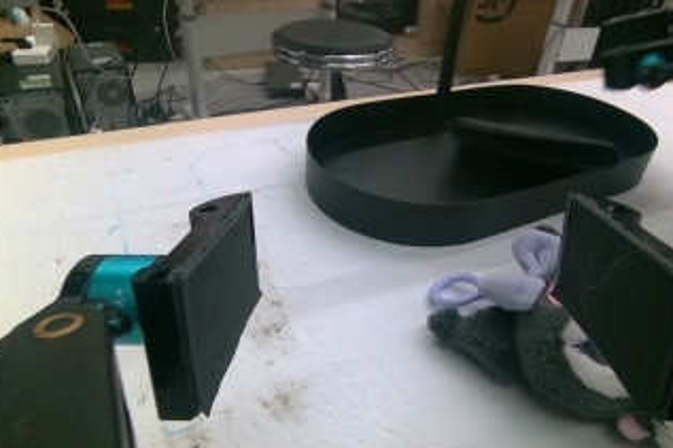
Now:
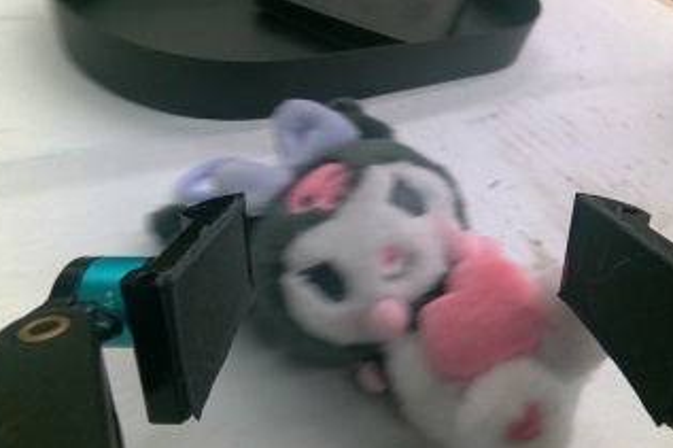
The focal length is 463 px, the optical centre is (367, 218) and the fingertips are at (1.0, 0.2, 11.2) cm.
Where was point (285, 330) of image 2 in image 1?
[570, 389]
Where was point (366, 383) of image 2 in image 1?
[627, 431]
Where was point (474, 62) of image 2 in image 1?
[613, 185]
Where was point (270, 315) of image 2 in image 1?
[557, 377]
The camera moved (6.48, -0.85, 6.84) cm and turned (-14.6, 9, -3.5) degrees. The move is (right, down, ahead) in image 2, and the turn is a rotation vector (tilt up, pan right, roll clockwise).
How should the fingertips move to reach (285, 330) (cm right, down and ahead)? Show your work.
Match in image 1: (570, 389)
Lens distortion: small
Without the rotation = (570, 389) rotated by (14.6, -9, 3.5) degrees = (473, 267)
Shift in x = 473 - 285 = 188 px
Pixels from centre = 473 - 367 = 106 px
Depth = (focal length × move right - pixels from centre × move ahead) / shift = (463 × 6.48 - 106 × 6.84) / 188 = (3000.24 - 725.04) / 188 = 2275.2 / 188 = 12.1 cm
Right of the camera = (x - centre x) × depth / focal length = (285 - 367) × 12.1 / 463 = -2.1 cm
Down from the camera = (y - centre y) × depth / focal length = (330 - 218) × 12.1 / 463 = 2.9 cm
Offset = (right, down, depth) - fingertips = (-2.1, 2.9, 12.1) - (1.0, 0.2, 11.2) = (-3.1, 2.7, 0.9) cm
Would closing now pinch that exact spot? no
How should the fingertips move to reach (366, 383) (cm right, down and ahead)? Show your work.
Match in image 1: (627, 431)
Lens distortion: small
Without the rotation = (627, 431) rotated by (14.6, -9, 3.5) degrees = (515, 302)
Shift in x = 515 - 366 = 149 px
Pixels from centre = 515 - 367 = 148 px
Depth = (focal length × move right - pixels from centre × move ahead) / shift = (463 × 6.48 - 148 × 6.84) / 149 = (3000.24 - 1012.32) / 149 = 1987.92 / 149 = 13.3 cm
Right of the camera = (x - centre x) × depth / focal length = (366 - 367) × 13.3 / 463 = 0.0 cm
Down from the camera = (y - centre y) × depth / focal length = (383 - 218) × 13.3 / 463 = 4.7 cm
Offset = (right, down, depth) - fingertips = (0.0, 4.7, 13.3) - (1.0, 0.2, 11.2) = (-1.0, 4.5, 2.1) cm
Would closing now pinch that exact spot? no
